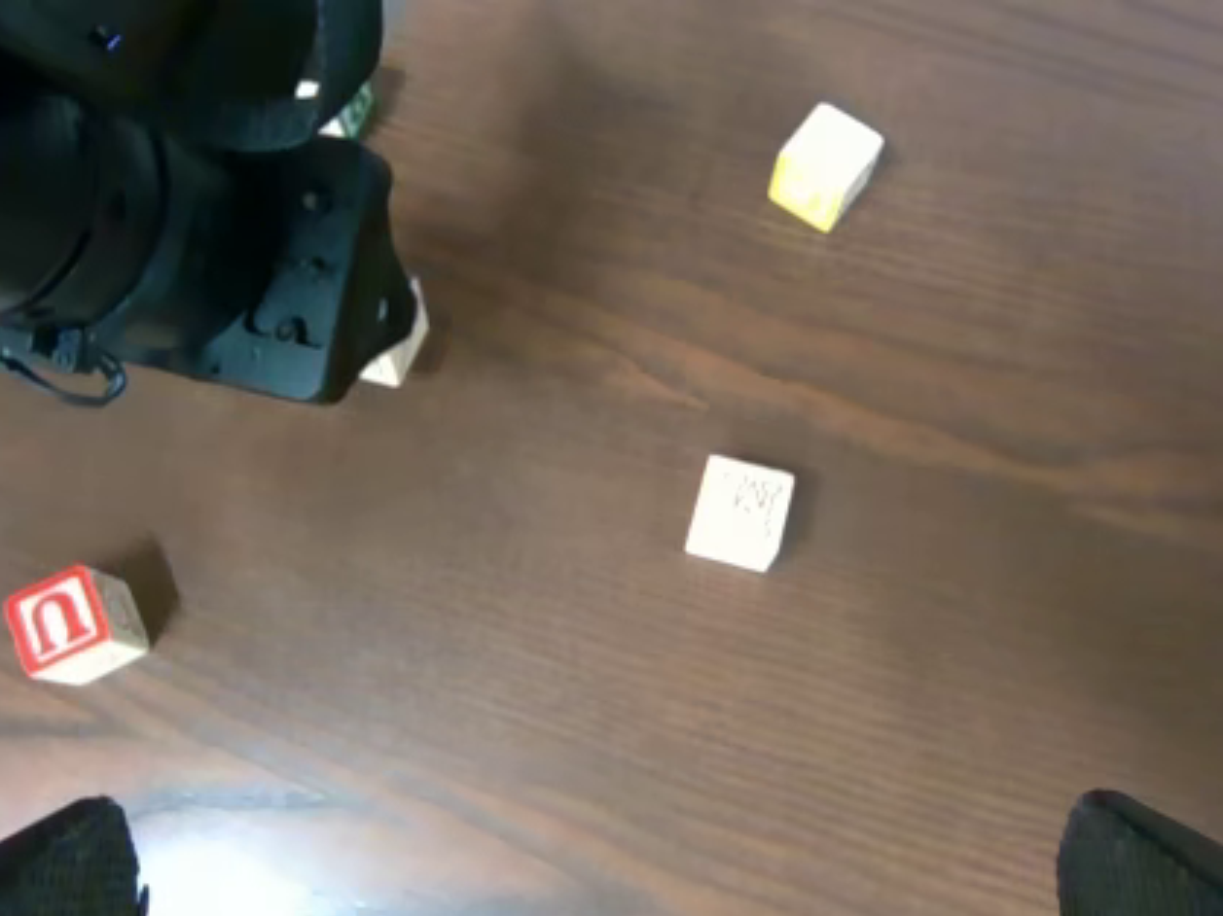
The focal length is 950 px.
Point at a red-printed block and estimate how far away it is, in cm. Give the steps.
Pixel: (77, 625)
Edges: (53, 579), (98, 677)
Size in pixels = √((98 − 53)² + (677 − 579)²) = 108 px
True size ≈ 3.9 cm
Depth = focal length × true size ÷ size in pixels = 950 × 3.9 ÷ 108 = 34.3 cm
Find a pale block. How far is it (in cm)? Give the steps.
Pixel: (745, 497)
Edges: (729, 561), (753, 465)
Size in pixels = √((753 − 729)² + (561 − 465)²) = 99 px
True size ≈ 3.4 cm
Depth = focal length × true size ÷ size in pixels = 950 × 3.4 ÷ 99 = 32.6 cm
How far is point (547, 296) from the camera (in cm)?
38.2
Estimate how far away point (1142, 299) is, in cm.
37.3
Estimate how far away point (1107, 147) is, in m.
0.393
